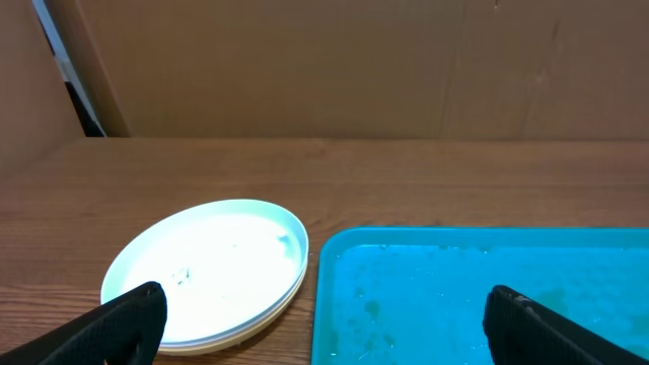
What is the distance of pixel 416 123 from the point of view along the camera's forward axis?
59.0 cm

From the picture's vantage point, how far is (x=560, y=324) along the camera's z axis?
70mm

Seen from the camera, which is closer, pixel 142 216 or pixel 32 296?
pixel 32 296

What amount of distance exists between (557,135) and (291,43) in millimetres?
496

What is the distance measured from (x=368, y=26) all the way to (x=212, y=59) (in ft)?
0.890

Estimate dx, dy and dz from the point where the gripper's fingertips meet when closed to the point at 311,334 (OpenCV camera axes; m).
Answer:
(-0.011, 0.088, 0.171)

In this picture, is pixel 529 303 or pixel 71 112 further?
pixel 71 112

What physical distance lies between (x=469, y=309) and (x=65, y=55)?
0.779 metres

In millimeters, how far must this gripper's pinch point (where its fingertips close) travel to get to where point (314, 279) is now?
230

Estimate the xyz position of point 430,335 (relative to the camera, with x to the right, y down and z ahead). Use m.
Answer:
(0.082, 0.120, 0.259)

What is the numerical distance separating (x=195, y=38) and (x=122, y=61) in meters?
0.159

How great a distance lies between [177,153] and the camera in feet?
1.880

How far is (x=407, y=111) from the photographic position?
0.579 meters

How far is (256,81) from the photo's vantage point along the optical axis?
1.911ft

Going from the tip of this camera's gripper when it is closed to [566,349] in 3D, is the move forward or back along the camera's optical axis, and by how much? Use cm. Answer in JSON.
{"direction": "back", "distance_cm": 3.1}

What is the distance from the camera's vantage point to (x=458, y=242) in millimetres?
351

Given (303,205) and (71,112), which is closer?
(303,205)

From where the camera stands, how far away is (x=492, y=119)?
0.577 meters

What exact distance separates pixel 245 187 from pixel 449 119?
14.60 inches

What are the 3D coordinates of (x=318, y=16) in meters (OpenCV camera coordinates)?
(-0.012, -0.258, 0.508)

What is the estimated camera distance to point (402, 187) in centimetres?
46.0

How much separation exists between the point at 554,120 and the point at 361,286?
49.8cm

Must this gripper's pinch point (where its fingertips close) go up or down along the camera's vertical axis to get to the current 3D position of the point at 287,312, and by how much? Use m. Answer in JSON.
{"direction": "down", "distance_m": 0.078}

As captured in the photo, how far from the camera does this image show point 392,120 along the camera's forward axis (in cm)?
59.2

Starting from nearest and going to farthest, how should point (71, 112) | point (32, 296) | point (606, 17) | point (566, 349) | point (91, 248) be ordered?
1. point (566, 349)
2. point (32, 296)
3. point (91, 248)
4. point (606, 17)
5. point (71, 112)

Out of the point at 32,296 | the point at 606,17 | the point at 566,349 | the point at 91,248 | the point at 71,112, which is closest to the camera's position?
the point at 566,349

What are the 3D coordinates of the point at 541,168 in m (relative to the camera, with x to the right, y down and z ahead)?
(0.327, -0.022, 0.499)
